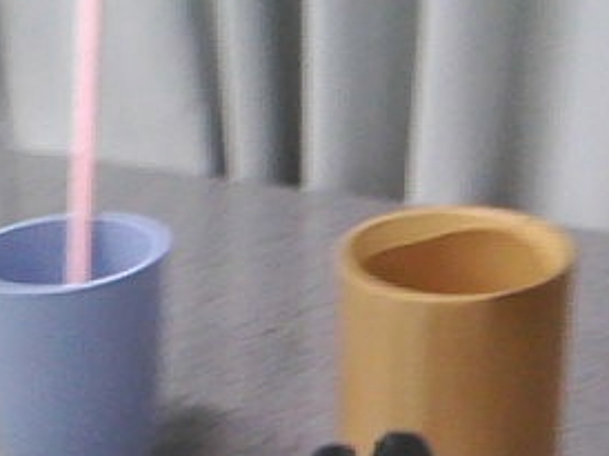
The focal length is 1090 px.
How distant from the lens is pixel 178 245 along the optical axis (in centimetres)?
71.8

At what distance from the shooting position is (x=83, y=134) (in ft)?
1.54

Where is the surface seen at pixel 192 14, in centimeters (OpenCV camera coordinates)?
(-8.4, -16.1, 83.0)

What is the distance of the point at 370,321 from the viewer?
0.34 meters

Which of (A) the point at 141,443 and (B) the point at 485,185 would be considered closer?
(A) the point at 141,443

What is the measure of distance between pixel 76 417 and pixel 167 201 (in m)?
0.38

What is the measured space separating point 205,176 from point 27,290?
45.5 cm

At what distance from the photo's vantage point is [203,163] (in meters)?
0.86

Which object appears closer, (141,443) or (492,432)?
(492,432)

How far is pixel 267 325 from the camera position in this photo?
60.4cm

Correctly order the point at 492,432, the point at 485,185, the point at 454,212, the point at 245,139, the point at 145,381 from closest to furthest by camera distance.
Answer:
the point at 492,432 < the point at 454,212 < the point at 145,381 < the point at 485,185 < the point at 245,139

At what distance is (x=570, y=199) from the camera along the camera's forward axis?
74.5cm

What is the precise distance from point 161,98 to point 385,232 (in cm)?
48.6

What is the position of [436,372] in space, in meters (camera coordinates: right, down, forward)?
(0.041, 0.044, 0.334)

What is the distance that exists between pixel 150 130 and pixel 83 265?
413mm

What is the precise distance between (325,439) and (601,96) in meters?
0.33

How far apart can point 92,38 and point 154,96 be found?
38.0 centimetres

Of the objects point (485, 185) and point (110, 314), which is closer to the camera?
point (110, 314)

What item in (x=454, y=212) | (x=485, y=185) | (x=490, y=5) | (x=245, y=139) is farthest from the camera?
(x=245, y=139)

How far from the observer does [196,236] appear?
0.73m

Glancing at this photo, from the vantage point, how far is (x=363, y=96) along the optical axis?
804 millimetres

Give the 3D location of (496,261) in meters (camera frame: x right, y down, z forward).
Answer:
(0.070, 0.012, 0.397)

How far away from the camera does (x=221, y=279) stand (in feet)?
2.19
